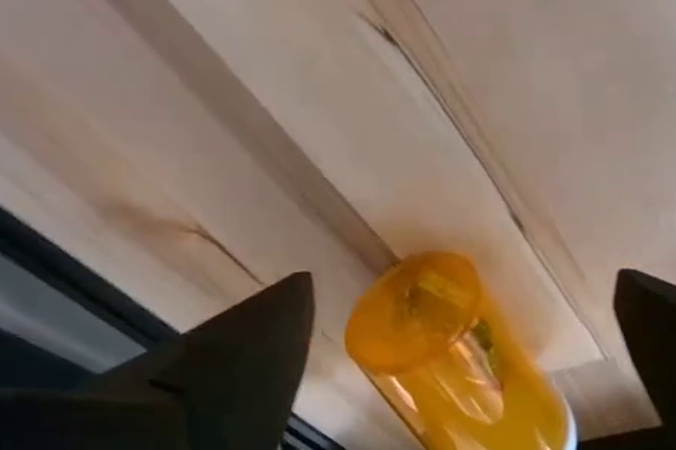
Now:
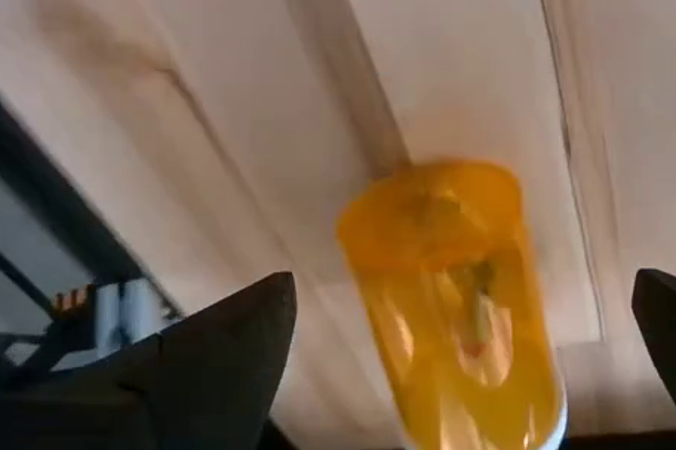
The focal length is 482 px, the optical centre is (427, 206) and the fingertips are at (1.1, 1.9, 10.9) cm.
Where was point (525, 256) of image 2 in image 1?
[495, 321]
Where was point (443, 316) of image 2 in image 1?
[437, 380]
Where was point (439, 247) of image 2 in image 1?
[429, 332]
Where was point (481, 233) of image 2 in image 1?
[461, 309]
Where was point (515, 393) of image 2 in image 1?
[517, 421]
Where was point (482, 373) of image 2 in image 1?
[483, 414]
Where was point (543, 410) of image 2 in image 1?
[549, 429]
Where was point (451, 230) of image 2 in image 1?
[437, 314]
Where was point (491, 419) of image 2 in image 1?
[503, 446]
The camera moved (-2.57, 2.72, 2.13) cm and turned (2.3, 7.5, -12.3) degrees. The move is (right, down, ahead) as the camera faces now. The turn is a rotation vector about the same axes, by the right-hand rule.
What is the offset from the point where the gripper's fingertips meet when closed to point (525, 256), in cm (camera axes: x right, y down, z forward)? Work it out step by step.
Same point in image 1: (495, 321)
Lens distortion: small
With the camera's turn undone = (495, 321) rotated by (-2.3, -7.5, 12.3) degrees = (404, 346)
Shift in x = 404 - 525 = -121 px
Pixels from centre = 404 - 427 = -23 px
Depth = (focal length · move right - pixels from centre · move ahead) / shift = (482 · (-2.57) - (-23) · 2.13) / (-121) = (-1238.74 - (-48.99)) / (-121) = -1189.75 / (-121) = 9.8 cm
Right of the camera = (x - centre x) · depth / focal length = (525 - 427) · 9.8 / 482 = 2.0 cm
Down from the camera = (y - centre y) · depth / focal length = (256 - 206) · 9.8 / 482 = 1.0 cm
From the fingertips = (right, down, depth) - fingertips = (2.0, 1.0, 9.8) - (1.1, 1.9, 10.9) = (0.9, -0.9, -1.1) cm
Between the fingers? maybe
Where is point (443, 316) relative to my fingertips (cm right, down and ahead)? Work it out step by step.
Same point in image 1: (437, 380)
Lens distortion: small
With the camera's turn undone = (437, 380) rotated by (-2.3, -7.5, 12.3) degrees = (333, 395)
Shift in x = 333 - 443 = -110 px
Pixels from centre = 333 - 427 = -94 px
Depth = (focal length · move right - pixels from centre · move ahead) / shift = (482 · (-2.57) - (-94) · 2.13) / (-110) = (-1238.74 - (-200.22)) / (-110) = -1038.52 / (-110) = 9.4 cm
Right of the camera = (x - centre x) · depth / focal length = (443 - 427) · 9.4 / 482 = 0.3 cm
Down from the camera = (y - centre y) · depth / focal length = (316 - 206) · 9.4 / 482 = 2.1 cm
From the fingertips = (right, down, depth) - fingertips = (0.3, 2.1, 9.4) - (1.1, 1.9, 10.9) = (-0.8, 0.2, -1.5) cm
Between the fingers? yes
